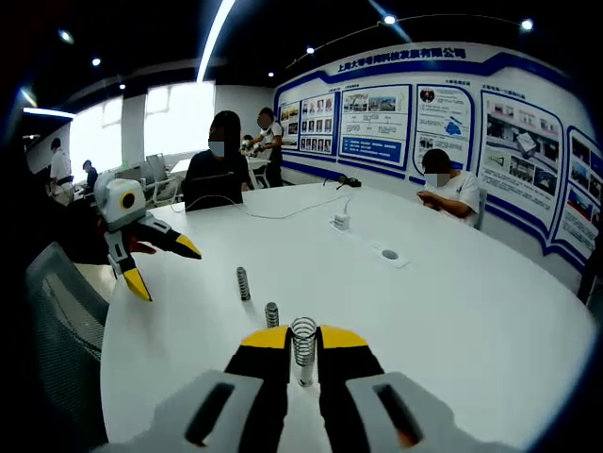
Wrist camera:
How much distance separates the camera from the surface at (x=307, y=143), in m?
3.4
Can you tell if the table located at (x=405, y=321) is more than 0.43 m away from the camera? (Use skip if it's out of view.)
no
So how far away from us is the spring located at (x=302, y=341) in this picture, in m? (Use skip if it's out of view.)
0.1
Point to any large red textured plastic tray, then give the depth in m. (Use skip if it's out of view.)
skip
Give the pixel coordinates of a tape measure. (Use skip if it's out of view.)
skip
Depth to the surface at (x=402, y=125), please. In m, please.
1.8
